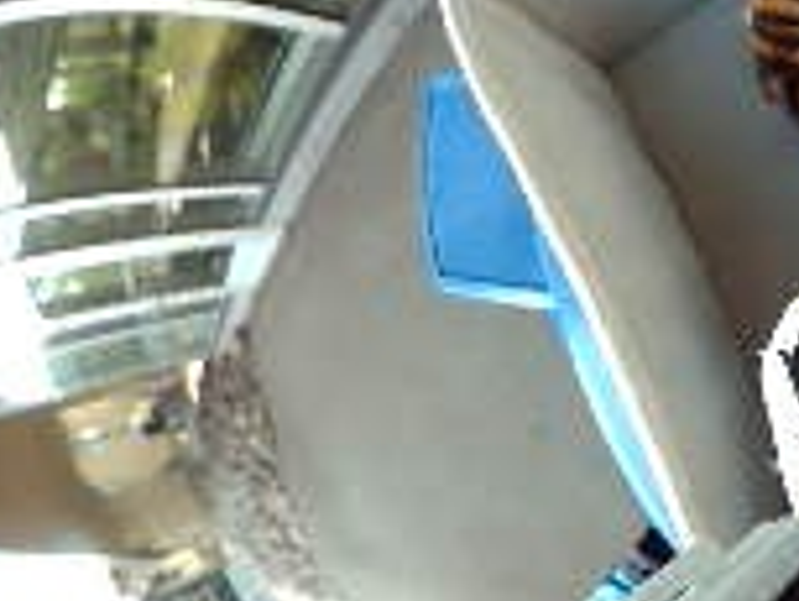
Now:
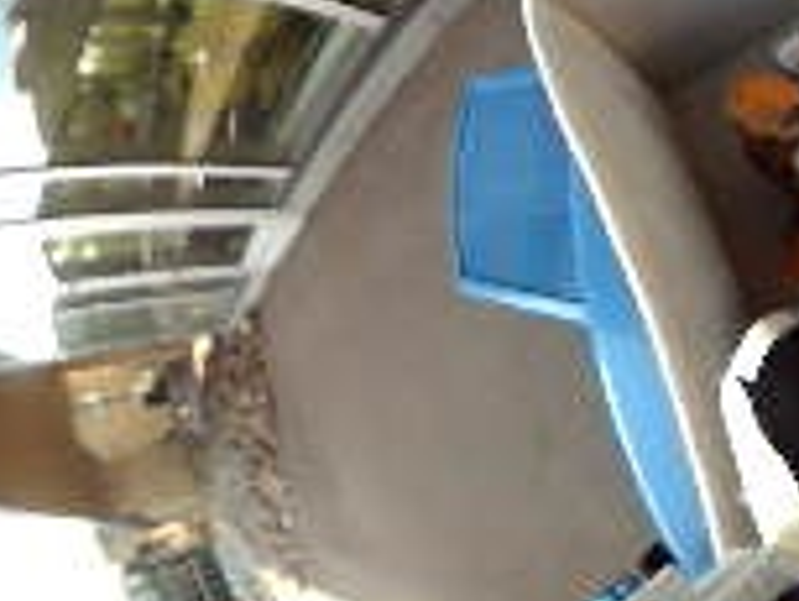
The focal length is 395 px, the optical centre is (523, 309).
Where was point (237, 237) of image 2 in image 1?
[218, 258]
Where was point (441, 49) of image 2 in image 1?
[403, 51]
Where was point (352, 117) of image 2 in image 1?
[321, 127]
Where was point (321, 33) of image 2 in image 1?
[284, 46]
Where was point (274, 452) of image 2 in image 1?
[274, 469]
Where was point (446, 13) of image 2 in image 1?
[407, 14]
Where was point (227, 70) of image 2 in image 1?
[194, 92]
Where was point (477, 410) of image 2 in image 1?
[471, 409]
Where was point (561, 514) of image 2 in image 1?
[564, 505]
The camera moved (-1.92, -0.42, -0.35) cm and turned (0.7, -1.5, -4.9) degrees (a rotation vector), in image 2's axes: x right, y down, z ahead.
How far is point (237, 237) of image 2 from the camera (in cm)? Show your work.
Same point in image 1: (218, 258)
Lens distortion: too large to triangulate
Depth ≈ 251.9 cm
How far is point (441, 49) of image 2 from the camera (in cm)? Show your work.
Same point in image 1: (403, 51)
Lens distortion: too large to triangulate
Depth ≈ 140.5 cm
